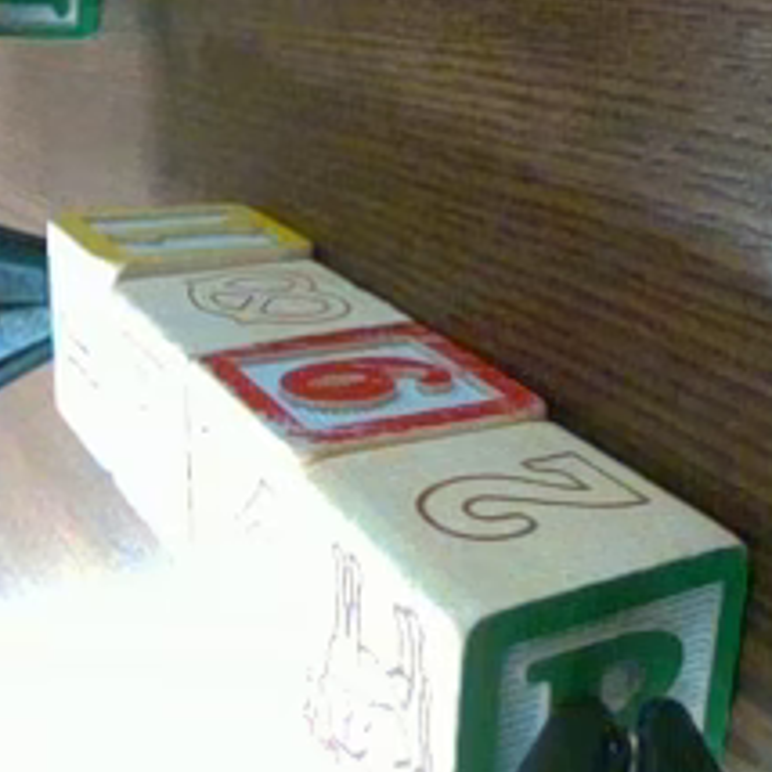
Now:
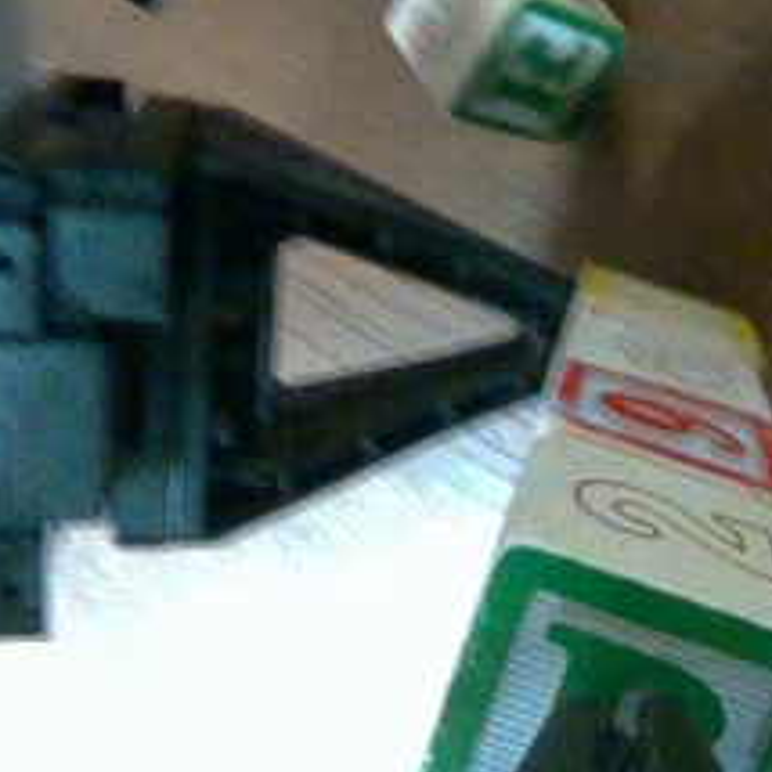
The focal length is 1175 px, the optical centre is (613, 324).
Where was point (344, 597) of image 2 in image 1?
[101, 536]
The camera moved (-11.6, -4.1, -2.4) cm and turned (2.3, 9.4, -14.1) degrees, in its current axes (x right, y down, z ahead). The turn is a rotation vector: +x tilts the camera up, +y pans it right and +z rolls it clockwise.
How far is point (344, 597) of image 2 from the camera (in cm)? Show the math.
Match in image 1: (101, 536)
Lens distortion: small
Corrected for the turn = (101, 536) rotated by (-2.3, -9.4, 14.1) degrees = (-199, 437)
Parallax in x = -199 − 344 = -543 px
Pixels from centre = -199 − 613 = -812 px
Depth = (focal length × move right − pixels from centre × move ahead) ÷ parallax = (1175 × (-11.6) − (-812) × (-2.4)) ÷ (-543) = (-13630 − 1948.8) ÷ (-543) = -15578.8 ÷ (-543) = 28.7 cm
